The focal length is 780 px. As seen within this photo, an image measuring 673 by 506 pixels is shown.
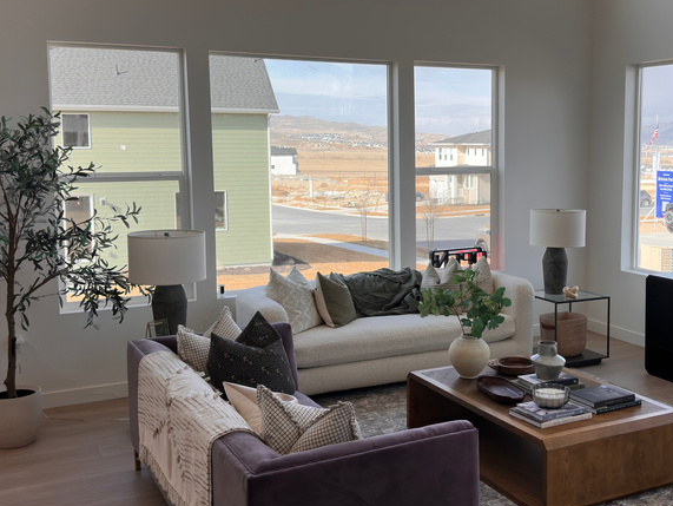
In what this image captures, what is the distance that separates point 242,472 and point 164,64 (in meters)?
3.66

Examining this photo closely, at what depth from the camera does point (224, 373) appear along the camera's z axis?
3515 mm

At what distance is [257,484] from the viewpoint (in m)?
2.35

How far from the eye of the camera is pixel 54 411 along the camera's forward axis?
205 inches

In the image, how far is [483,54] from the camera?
6.12m

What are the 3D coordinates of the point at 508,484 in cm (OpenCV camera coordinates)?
(81, 109, 366)

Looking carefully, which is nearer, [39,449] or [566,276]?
[39,449]

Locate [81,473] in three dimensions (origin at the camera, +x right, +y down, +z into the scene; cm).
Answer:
(-127, 111, 419)

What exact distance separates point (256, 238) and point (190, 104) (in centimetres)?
105

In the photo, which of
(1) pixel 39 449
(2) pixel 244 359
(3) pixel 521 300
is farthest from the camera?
(3) pixel 521 300

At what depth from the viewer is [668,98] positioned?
5805mm

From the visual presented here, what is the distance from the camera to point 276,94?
18.8 ft

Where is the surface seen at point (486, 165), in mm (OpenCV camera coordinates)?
(1246, -726, 6381)

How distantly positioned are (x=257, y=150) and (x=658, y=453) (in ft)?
11.2

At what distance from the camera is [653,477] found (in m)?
3.53

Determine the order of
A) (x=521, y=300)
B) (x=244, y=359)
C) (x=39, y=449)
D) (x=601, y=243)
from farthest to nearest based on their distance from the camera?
(x=601, y=243), (x=521, y=300), (x=39, y=449), (x=244, y=359)

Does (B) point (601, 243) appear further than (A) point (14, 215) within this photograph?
Yes

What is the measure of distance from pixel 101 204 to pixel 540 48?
3609 millimetres

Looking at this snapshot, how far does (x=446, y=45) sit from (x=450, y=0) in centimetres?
35

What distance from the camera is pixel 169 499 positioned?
131 inches

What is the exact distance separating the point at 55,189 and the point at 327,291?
1.79 m

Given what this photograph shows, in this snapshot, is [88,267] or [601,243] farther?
[601,243]

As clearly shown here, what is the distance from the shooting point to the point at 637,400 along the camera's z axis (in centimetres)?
361
